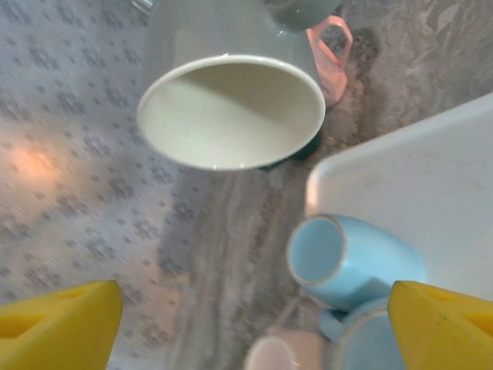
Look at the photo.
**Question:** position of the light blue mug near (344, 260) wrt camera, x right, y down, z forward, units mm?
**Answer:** (66, 52, 210)

